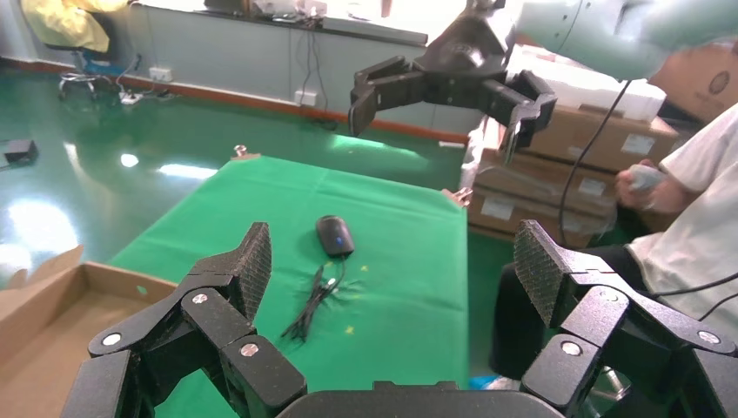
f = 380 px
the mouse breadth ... 6 cm
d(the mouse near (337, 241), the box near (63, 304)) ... 40 cm
